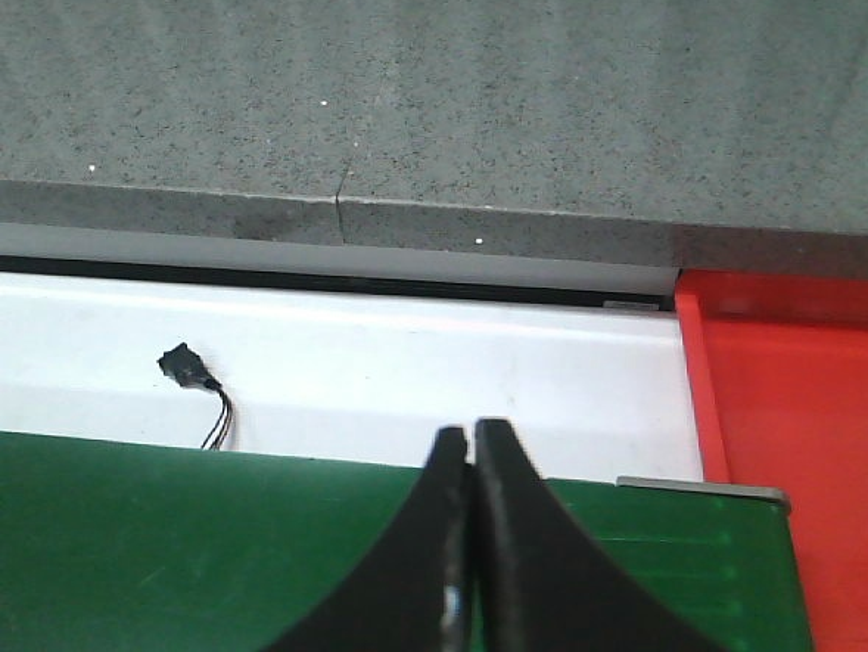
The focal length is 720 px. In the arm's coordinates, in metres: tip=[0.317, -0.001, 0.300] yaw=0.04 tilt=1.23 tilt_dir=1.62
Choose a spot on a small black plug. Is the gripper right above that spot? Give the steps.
Small black plug: at (182, 363)
Where the gripper would land: below the picture
Gap right in the picture ~ -0.201 m
Gap up in the picture ~ 0.262 m
Picture right, in the arm's axes = (cos(yaw), sin(yaw)) = (cos(0.04), sin(0.04)) = (0.999, 0.040)
Picture up, in the arm's axes = (-sin(yaw), cos(yaw)) = (-0.040, 0.999)
Move = gap right * picture right + gap up * picture up = -0.201 * (0.999, 0.040) + 0.262 * (-0.040, 0.999) = (-0.211, 0.254) m
Goal = tip + move = (0.317, -0.001) + (-0.211, 0.254) = (0.106, 0.253) m
Length of the move = sqrt((-0.211)**2 + 0.254**2) = 0.330 m
Lined up (within 0.02 m)? 0.330 >= 0.02, so no
